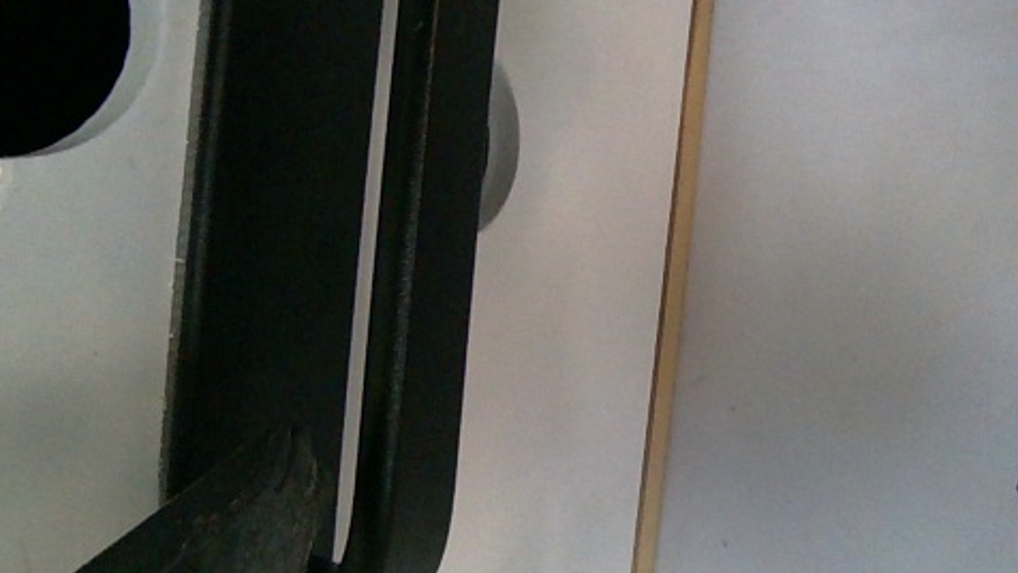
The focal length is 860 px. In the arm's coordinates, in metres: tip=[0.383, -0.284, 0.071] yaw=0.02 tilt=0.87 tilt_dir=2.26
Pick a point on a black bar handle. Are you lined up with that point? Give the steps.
Black bar handle: at (302, 90)
Where the gripper would land, going straight down: (946, 439)
Error right in the picture ≈ -0.042 m
Error up in the picture ≈ 0.049 m
Picture right, in the arm's axes = (cos(yaw), sin(yaw)) = (cos(0.02), sin(0.02)) = (1.000, 0.020)
Picture up, in the arm's axes = (-sin(yaw), cos(yaw)) = (-0.020, 1.000)
Move = error right × picture right + error up × picture up = -0.042 × (1.000, 0.020) + 0.049 × (-0.020, 1.000) = (-0.043, 0.048) m
Target = tip + move = (0.383, -0.284) + (-0.043, 0.048) = (0.340, -0.236) m
Distance to move = √((-0.043)² + 0.048²) = 0.064 m
Lined up (within 0.02 m)? 0.064 ≥ 0.02, so no
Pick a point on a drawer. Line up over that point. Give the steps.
Drawer: at (559, 197)
Where the gripper would land, going straight down: (946, 439)
Error right in the picture ≈ -0.065 m
Error up in the picture ≈ 0.055 m
Picture right, in the arm's axes = (cos(yaw), sin(yaw)) = (cos(0.02), sin(0.02)) = (1.000, 0.020)
Picture up, in the arm's axes = (-sin(yaw), cos(yaw)) = (-0.020, 1.000)
Move = error right × picture right + error up × picture up = -0.065 × (1.000, 0.020) + 0.055 × (-0.020, 1.000) = (-0.066, 0.054) m
Target = tip + move = (0.383, -0.284) + (-0.066, 0.054) = (0.317, -0.230) m
Distance to move = √((-0.066)² + 0.054²) = 0.085 m
Already lined up (within 0.02 m)? 0.085 ≥ 0.02, so no
